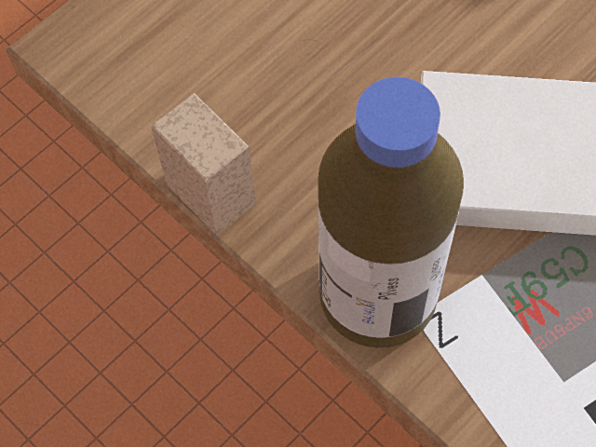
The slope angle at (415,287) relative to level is 90°.
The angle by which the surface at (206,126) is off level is 0°.
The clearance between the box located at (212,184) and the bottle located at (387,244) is 5 centimeters.
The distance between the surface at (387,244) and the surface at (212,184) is 12 centimeters.
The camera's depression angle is 65°.
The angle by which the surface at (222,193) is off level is 90°.
